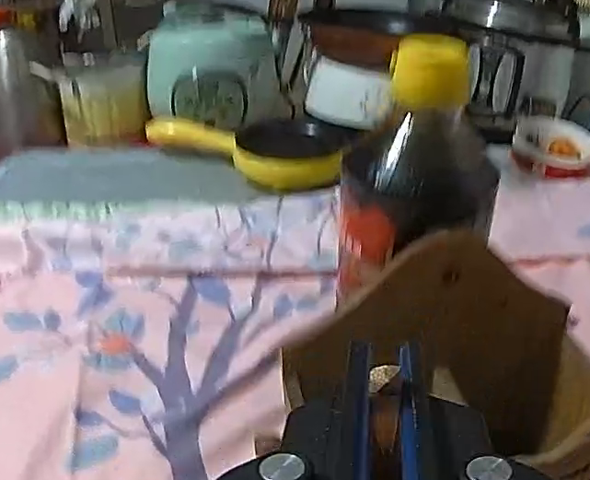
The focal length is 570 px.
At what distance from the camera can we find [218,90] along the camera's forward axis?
81.5 centimetres

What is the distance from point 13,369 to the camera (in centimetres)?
42.2

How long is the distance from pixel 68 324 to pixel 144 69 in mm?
519

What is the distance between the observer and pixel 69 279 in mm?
528

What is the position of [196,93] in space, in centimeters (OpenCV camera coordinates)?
(-15.0, -21.4, 81.4)

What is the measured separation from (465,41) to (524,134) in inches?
8.92

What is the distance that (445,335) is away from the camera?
0.247 metres

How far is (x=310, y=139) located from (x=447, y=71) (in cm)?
51.7

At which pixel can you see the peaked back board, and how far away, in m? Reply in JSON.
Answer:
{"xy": [475, 326], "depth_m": 0.248}

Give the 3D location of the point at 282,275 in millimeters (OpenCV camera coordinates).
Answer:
(-12, 33, 532)

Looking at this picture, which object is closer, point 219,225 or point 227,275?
point 227,275

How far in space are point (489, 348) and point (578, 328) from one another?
0.256 m

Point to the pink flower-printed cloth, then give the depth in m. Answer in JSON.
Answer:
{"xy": [14, 373], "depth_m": 0.418}

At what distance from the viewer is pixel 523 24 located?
82.8 cm

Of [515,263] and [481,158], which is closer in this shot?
[481,158]

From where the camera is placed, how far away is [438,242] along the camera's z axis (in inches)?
8.99

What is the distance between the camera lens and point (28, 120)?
2.804ft

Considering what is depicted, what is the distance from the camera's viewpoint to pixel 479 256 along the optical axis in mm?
234

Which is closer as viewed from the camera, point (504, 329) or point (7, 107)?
point (504, 329)
